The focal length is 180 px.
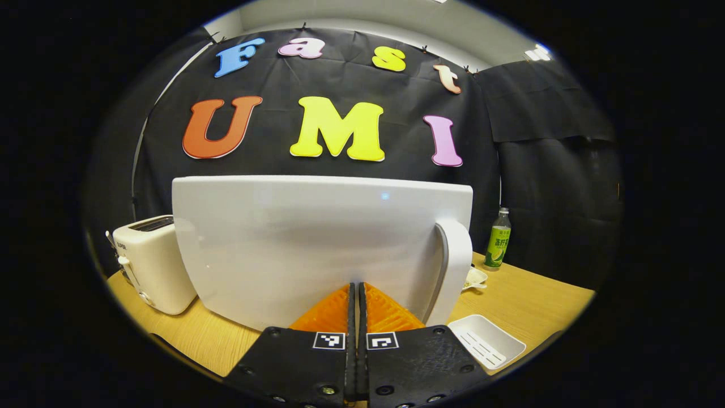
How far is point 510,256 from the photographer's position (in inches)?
27.28

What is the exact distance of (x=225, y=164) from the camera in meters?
0.455

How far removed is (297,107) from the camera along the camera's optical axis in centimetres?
53.3

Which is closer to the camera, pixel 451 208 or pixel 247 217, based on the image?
pixel 247 217

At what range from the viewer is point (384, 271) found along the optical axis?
0.143m

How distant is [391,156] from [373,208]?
1.831 feet

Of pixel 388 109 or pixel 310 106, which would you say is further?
pixel 388 109

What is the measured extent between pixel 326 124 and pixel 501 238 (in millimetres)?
684

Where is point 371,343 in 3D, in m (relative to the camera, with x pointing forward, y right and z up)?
(0.060, 0.005, -0.070)

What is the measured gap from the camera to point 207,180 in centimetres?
11.3

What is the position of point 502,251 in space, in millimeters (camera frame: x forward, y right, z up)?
(371, 384, -136)

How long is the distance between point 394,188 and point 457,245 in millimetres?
71

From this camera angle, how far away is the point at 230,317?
14.3cm

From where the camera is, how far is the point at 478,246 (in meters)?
0.773

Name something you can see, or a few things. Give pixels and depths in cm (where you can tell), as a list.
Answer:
- white toaster (150,263)
- handle (456,266): 12.1 cm

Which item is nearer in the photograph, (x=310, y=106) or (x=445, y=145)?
(x=310, y=106)

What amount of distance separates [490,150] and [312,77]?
96.6 centimetres

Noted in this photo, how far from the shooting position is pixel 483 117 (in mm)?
744
